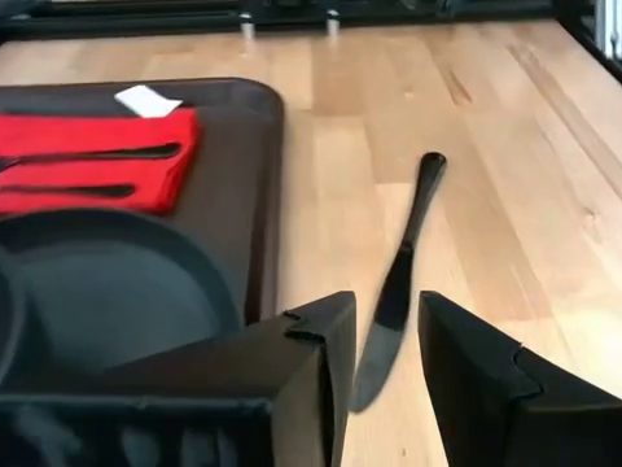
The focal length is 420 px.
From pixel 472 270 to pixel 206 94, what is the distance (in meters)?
0.296

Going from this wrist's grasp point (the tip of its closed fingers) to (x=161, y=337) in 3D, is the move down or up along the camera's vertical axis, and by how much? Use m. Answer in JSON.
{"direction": "down", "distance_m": 0.037}

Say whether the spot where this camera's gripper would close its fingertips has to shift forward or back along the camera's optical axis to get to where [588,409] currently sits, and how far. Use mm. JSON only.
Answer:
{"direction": "back", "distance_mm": 68}

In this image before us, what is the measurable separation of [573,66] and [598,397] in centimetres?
51.4

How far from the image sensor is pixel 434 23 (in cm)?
52.6

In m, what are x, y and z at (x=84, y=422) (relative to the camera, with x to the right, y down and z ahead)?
(-0.019, 0.016, 0.036)

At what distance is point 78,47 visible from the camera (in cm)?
51.2

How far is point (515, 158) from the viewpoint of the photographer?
0.348 m

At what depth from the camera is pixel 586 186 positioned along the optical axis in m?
0.323

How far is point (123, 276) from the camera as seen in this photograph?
26.3 centimetres

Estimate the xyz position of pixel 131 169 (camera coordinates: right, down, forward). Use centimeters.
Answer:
(-14.1, -5.1, 33.9)

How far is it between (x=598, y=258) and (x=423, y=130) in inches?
7.10

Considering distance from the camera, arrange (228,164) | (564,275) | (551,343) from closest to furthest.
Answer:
(551,343)
(564,275)
(228,164)

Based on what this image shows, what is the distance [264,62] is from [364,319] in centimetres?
34.0

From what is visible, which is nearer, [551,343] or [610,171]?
[551,343]

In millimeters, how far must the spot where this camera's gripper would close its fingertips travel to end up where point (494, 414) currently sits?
50

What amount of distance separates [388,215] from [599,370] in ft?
0.533

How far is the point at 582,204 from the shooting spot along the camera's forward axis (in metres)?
0.310

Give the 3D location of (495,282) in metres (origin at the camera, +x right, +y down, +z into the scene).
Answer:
(0.120, 0.032, 0.265)

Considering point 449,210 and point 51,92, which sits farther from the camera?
point 51,92

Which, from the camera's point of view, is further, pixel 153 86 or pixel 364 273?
pixel 153 86

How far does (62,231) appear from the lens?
279 millimetres

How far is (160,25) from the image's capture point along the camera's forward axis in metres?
0.534

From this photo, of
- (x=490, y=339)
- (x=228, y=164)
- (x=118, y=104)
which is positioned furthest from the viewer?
(x=118, y=104)

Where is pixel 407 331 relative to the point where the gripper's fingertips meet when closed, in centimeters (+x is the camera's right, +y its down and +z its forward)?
(4.0, 3.7, 13.4)

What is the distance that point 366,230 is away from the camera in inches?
11.83

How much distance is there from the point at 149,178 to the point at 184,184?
0.026 m
